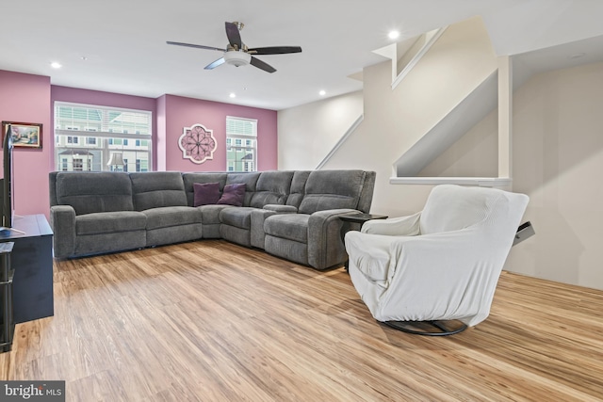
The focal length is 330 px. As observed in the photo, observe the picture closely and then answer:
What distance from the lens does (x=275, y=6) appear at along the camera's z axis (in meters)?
3.23

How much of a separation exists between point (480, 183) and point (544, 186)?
0.78 m

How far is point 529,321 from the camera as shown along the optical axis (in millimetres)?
2283

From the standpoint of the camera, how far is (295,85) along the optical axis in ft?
20.3

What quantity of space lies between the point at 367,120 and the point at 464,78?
1.52 meters

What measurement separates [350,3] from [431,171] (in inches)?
99.5

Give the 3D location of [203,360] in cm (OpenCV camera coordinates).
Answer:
(-53, 86, 178)

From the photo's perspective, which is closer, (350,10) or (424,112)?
(350,10)

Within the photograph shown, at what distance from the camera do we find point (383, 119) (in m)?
4.73

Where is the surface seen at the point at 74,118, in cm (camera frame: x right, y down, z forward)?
(-435, -159, 633)

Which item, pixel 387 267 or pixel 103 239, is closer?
pixel 387 267

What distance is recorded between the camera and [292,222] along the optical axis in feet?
12.2

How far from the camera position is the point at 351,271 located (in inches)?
96.0

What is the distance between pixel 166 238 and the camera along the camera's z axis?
4.57 m

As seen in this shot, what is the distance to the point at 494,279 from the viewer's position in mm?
2062

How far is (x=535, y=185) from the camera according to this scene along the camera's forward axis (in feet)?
11.8

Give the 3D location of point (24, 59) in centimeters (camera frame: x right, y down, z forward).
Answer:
(-396, -201, 470)

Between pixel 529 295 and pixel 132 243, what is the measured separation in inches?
173

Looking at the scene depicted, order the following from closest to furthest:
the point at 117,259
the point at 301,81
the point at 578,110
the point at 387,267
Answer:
the point at 387,267
the point at 578,110
the point at 117,259
the point at 301,81

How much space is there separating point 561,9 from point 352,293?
2.85 m

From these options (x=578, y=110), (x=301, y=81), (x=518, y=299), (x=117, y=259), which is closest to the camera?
(x=518, y=299)

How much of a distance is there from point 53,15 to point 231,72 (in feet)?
7.81

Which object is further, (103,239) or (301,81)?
(301,81)
